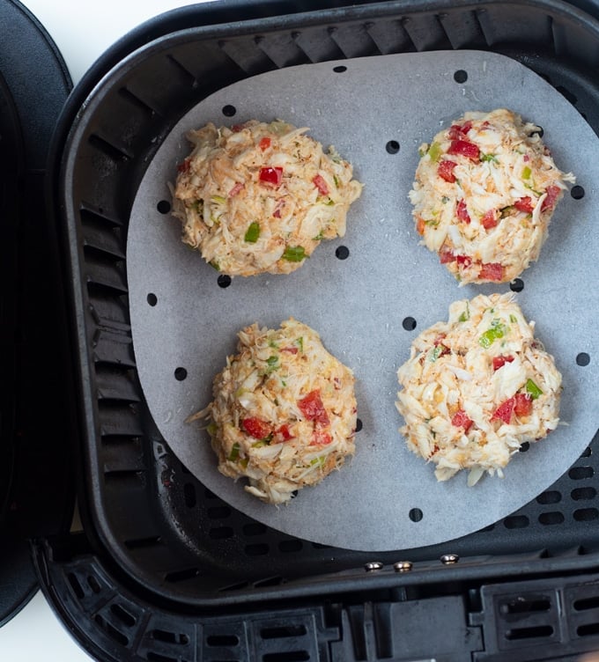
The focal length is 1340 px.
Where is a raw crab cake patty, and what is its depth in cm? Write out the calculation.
Pixel: (476, 388)
Edge pixels: (441, 480), (512, 295)
Size in pixels = √((512 − 441)² + (480 − 295)²) = 198 px
Physical size ≈ 8.1 cm
Depth = focal length × physical size / size in pixels = 1340 × 8.1 / 198 = 54.8 cm
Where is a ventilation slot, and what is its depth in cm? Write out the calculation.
Pixel: (526, 606)
Edge pixels: (499, 608), (550, 602)
Size in pixels = √((550 − 499)² + (608 − 602)²) = 51 px
Physical size ≈ 1.9 cm
Depth = focal length × physical size / size in pixels = 1340 × 1.9 / 51 = 49.9 cm
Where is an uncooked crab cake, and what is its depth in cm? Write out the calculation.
Pixel: (261, 195)
Edge pixels: (174, 199), (359, 194)
Size in pixels = √((359 − 174)² + (199 − 194)²) = 185 px
Physical size ≈ 7.6 cm
Depth = focal length × physical size / size in pixels = 1340 × 7.6 / 185 = 55.0 cm
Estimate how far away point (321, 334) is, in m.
0.572
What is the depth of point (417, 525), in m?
0.563
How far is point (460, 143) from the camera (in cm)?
55.0
